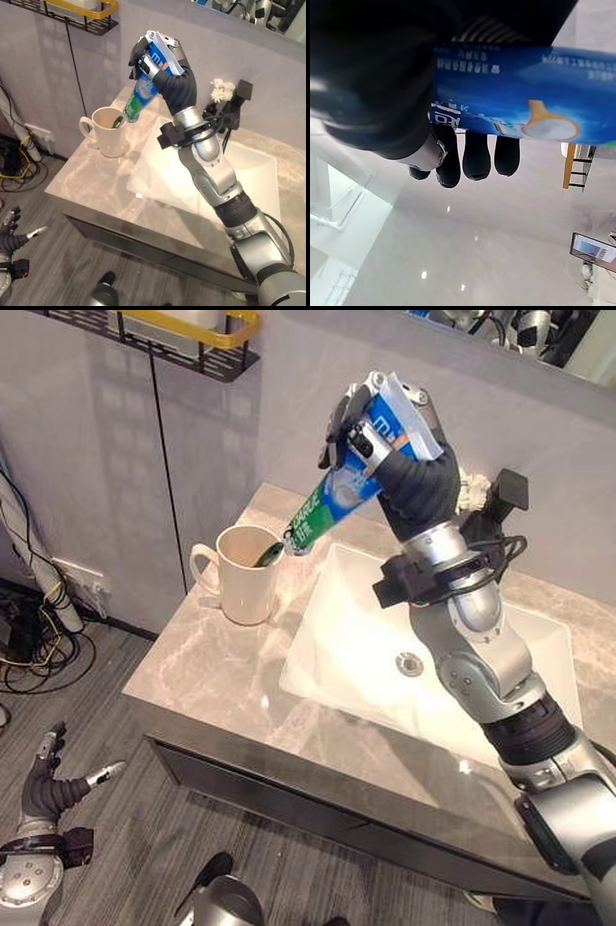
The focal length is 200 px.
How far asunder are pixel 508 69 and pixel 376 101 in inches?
2.26

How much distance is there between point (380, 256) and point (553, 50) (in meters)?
2.10

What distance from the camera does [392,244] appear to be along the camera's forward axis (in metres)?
1.79

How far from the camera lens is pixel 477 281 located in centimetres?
138.5

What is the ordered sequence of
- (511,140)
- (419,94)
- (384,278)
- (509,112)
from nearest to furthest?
(419,94) → (509,112) → (511,140) → (384,278)

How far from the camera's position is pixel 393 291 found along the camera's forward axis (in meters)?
1.54

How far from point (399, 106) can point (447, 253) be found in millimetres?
1715

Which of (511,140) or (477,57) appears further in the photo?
(511,140)

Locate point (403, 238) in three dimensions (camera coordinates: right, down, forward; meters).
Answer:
(-0.539, 0.778, 1.784)

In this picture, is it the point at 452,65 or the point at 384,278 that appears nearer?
the point at 452,65

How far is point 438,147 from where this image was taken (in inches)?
4.21

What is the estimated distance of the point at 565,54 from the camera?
8.2 centimetres

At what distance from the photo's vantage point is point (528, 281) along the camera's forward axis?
128.6 centimetres

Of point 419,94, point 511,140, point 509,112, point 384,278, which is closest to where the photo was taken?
point 419,94

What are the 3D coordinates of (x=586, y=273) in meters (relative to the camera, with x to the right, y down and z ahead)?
(0.697, 0.680, 1.109)

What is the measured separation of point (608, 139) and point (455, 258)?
1.66 meters

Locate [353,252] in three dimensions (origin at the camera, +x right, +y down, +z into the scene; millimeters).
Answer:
(-1099, 998, 1941)

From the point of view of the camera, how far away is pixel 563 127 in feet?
0.30

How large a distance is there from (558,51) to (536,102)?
0.02 metres

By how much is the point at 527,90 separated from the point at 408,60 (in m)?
0.06

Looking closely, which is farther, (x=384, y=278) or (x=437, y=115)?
(x=384, y=278)

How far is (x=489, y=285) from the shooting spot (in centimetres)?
134.9

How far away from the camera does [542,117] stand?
0.09 m
